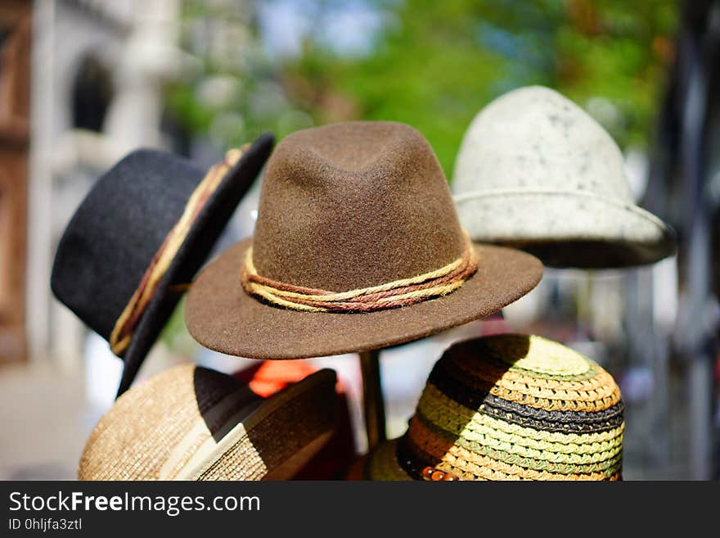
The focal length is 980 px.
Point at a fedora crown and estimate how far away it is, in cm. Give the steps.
Position in the image: (354, 209)
Endpoints: (258, 219), (451, 199)
Size in the image = √((451 - 258)² + (219 - 199)²) = 194 px
Actual size ≈ 15.3 cm
Depth = focal length × actual size / size in the image = 980 × 15.3 / 194 = 77.3 cm
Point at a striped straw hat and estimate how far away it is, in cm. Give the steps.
Position in the image: (510, 418)
Endpoints: (368, 457), (621, 403)
Size in the image = √((621 - 368)² + (457 - 403)²) = 259 px
Actual size ≈ 20.1 cm
Depth = focal length × actual size / size in the image = 980 × 20.1 / 259 = 76.1 cm
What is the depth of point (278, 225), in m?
0.786
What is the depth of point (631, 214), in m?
0.909
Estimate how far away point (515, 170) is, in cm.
91.7
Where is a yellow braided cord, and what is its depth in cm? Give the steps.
Position in the image: (359, 292)
Endpoints: (254, 294), (464, 279)
Size in the image = √((464 - 254)² + (294 - 279)²) = 211 px
Actual size ≈ 16.6 cm
Depth = focal length × actual size / size in the image = 980 × 16.6 / 211 = 77.1 cm
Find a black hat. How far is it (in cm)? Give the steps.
Position in the image: (146, 241)
Endpoints: (85, 323), (267, 133)
Size in the image = √((267 - 85)² + (323 - 133)²) = 263 px
Actual size ≈ 24.3 cm
Depth = focal length × actual size / size in the image = 980 × 24.3 / 263 = 90.5 cm
